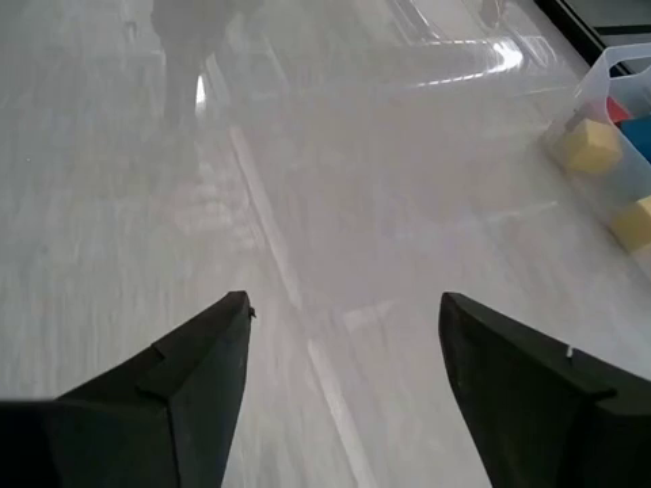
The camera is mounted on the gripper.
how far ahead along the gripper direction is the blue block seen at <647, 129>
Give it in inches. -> 10 inches.
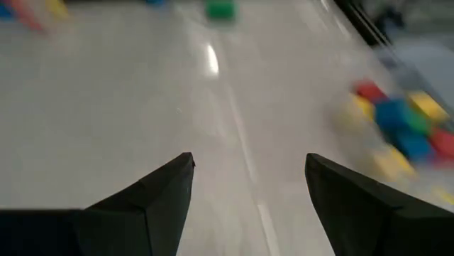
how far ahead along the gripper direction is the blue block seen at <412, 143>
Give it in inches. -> 6 inches.
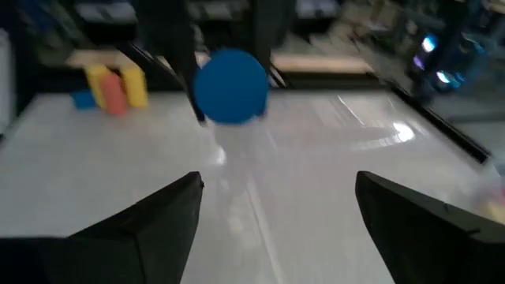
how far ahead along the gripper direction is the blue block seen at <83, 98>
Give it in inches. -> 12 inches.
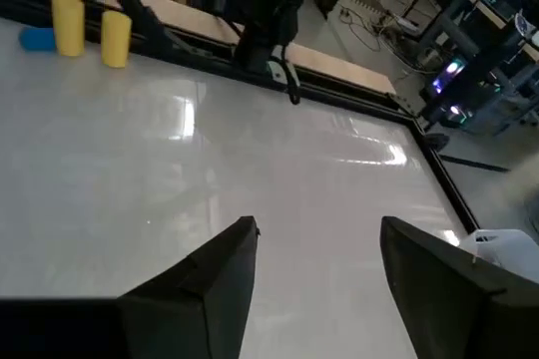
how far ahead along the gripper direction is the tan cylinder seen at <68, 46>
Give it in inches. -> 13 inches.
